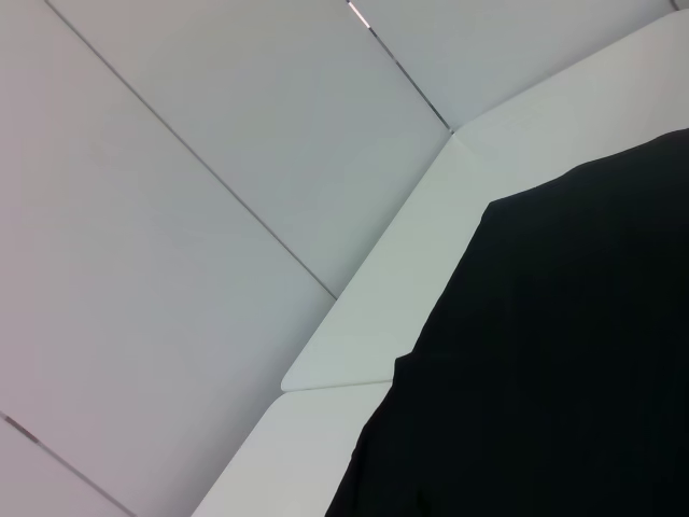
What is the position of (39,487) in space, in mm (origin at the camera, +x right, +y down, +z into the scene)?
(-354, 257, 749)

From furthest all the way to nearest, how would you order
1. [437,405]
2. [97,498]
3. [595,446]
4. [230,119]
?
[230,119]
[97,498]
[437,405]
[595,446]

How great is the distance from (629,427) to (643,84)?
50.3 centimetres

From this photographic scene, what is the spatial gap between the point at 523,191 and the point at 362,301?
0.257 meters

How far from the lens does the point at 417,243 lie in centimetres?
89.4

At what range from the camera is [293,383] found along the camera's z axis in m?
0.843

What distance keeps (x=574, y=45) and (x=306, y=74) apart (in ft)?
1.317

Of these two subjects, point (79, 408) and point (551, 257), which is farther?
point (79, 408)

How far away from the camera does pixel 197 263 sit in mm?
882

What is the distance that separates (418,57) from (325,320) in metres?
0.478

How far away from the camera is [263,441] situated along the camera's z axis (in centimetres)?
77.9

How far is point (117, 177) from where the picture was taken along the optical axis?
84.0cm

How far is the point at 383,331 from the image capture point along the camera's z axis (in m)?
0.764

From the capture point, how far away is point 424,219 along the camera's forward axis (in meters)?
0.946

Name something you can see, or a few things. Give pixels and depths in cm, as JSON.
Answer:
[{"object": "black shirt", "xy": [560, 357], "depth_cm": 49.6}]

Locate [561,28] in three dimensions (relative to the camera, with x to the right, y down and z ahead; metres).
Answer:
(0.306, -0.338, 0.957)

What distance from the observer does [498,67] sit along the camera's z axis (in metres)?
1.044

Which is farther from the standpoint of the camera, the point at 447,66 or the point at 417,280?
the point at 447,66
